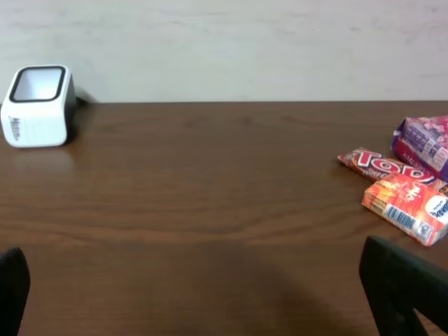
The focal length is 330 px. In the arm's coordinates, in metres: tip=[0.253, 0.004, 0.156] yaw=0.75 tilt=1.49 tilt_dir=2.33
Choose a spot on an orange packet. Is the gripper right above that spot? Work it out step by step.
Orange packet: at (410, 207)
Where the gripper would land: below the image
Offset right in the image ≈ 0.218 m
Offset up in the image ≈ 0.193 m
Image right, in the arm's axes = (cos(yaw), sin(yaw)) = (cos(0.75), sin(0.75)) = (0.732, 0.682)
Image up, in the arm's axes = (-sin(yaw), cos(yaw)) = (-0.682, 0.732)
Move = offset right · image right + offset up · image up = 0.218 · (0.732, 0.682) + 0.193 · (-0.682, 0.732) = (0.028, 0.290) m
New position = tip + move = (0.253, 0.004) + (0.028, 0.290) = (0.281, 0.294) m
Distance to move = √(0.028² + 0.290²) = 0.291 m
Lined up (within 0.02 m)? 0.291 ≥ 0.02, so no
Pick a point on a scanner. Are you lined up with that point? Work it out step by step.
Scanner: at (39, 107)
Where the gripper would land: below the image
Offset right in the image ≈ -0.205 m
Offset up in the image ≈ 0.347 m
Image right, in the arm's axes = (cos(yaw), sin(yaw)) = (cos(0.75), sin(0.75)) = (0.732, 0.682)
Image up, in the arm's axes = (-sin(yaw), cos(yaw)) = (-0.682, 0.732)
Move = offset right · image right + offset up · image up = -0.205 · (0.732, 0.682) + 0.347 · (-0.682, 0.732) = (-0.387, 0.114) m
New position = tip + move = (0.253, 0.004) + (-0.387, 0.114) = (-0.134, 0.118) m
Distance to move = √((-0.387)² + 0.114²) = 0.403 m
Lined up (within 0.02 m)? 0.403 ≥ 0.02, so no
